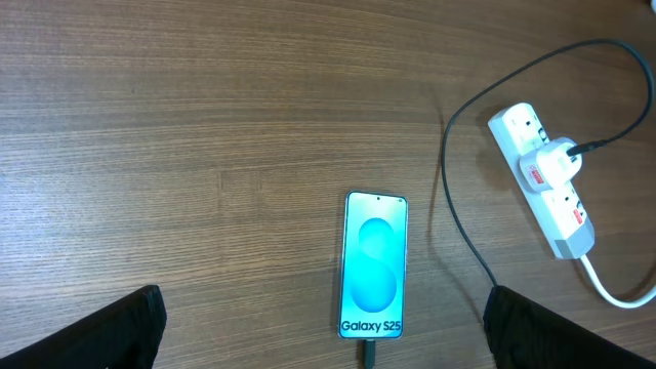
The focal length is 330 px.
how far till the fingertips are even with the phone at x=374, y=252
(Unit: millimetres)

207mm

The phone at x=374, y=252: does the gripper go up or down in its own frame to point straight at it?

down

